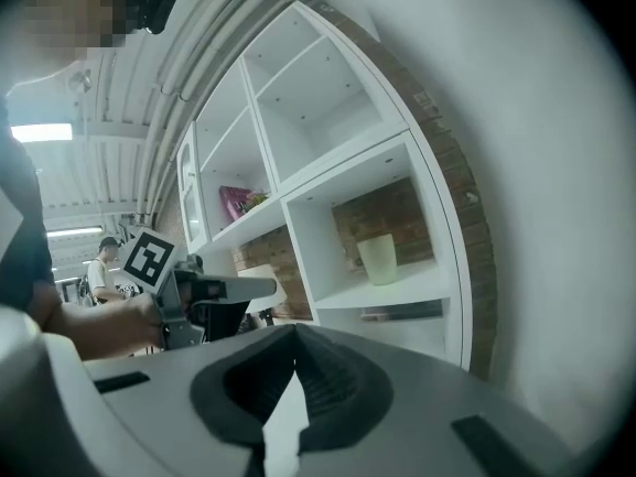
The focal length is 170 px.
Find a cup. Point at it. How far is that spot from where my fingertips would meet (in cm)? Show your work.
Where the fingertips would meet: pixel (286, 322), depth ≈ 10.7 cm
Cup: pixel (376, 258), depth ≈ 31.0 cm
Ahead = object depth − fingertip depth = 31.0 − 10.7 = 20.3 cm
Right of the fingertips ≈ 16.4 cm
Down from the fingertips ≈ -2.5 cm
Total distance = √(ahead² + right² + down²) = √(20.3² + 16.4² + (-2.5)²) = 26.2 cm
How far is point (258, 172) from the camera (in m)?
0.745
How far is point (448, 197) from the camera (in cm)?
18.0
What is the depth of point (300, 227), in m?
0.375
